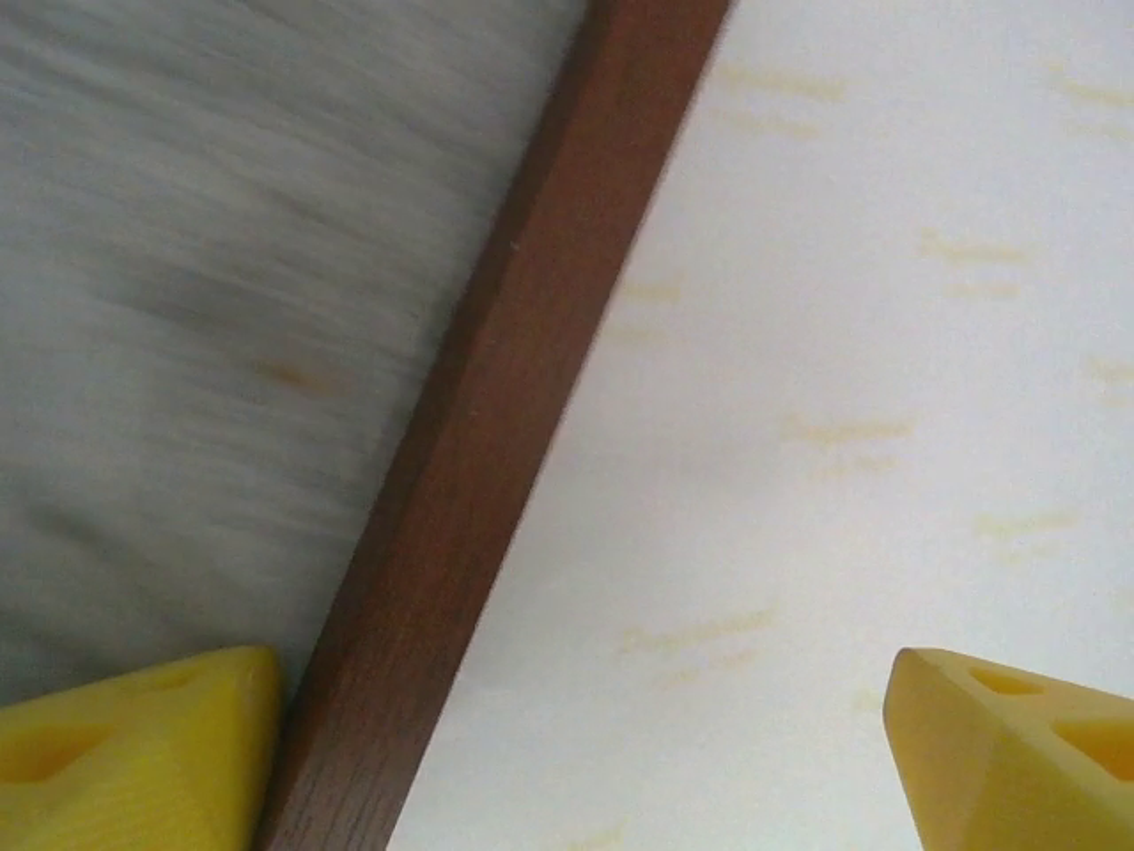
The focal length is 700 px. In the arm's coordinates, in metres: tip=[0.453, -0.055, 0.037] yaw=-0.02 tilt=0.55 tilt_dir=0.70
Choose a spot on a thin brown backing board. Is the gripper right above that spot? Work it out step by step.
Thin brown backing board: pixel (431, 550)
Where the gripper would land: (533, 636)
Offset right in the picture ≈ -0.018 m
Offset up in the picture ≈ 0.019 m
Picture right, in the arm's axes = (cos(yaw), sin(yaw)) = (cos(-0.02), sin(-0.02)) = (1.000, -0.020)
Picture up, in the arm's axes = (-sin(yaw), cos(yaw)) = (0.020, 1.000)
Move = offset right · picture right + offset up · picture up = -0.018 · (1.000, -0.020) + 0.019 · (0.020, 1.000) = (-0.018, 0.019) m
Target = tip + move = (0.453, -0.055) + (-0.018, 0.019) = (0.435, -0.036) m
Distance to move = √((-0.018)² + 0.019²) = 0.026 m
Lined up (within 0.02 m)? 0.026 ≥ 0.02, so no
